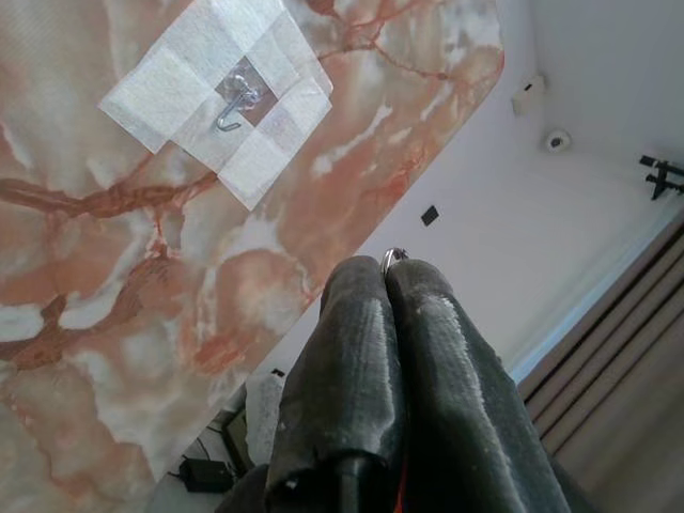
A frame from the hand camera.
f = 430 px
Roughly how far is the spot at pixel 401,135 from the spot at pixel 224,65 in the actual scene? [millimetres] Number only. -> 157
The spot at pixel 377,270 is how far from the spot at pixel 153,450? [millimetres] Number only. -> 303
Which has more distance from the camera: the spot at pixel 153,450 or the spot at pixel 205,228? -> spot at pixel 153,450
Measured from the camera, is the spot at pixel 224,65 farther than the spot at pixel 401,135? Yes or no? -> No
Determine whether the spot at pixel 377,270 is positioned farther from the camera than the spot at pixel 100,279. Yes or no? -> No
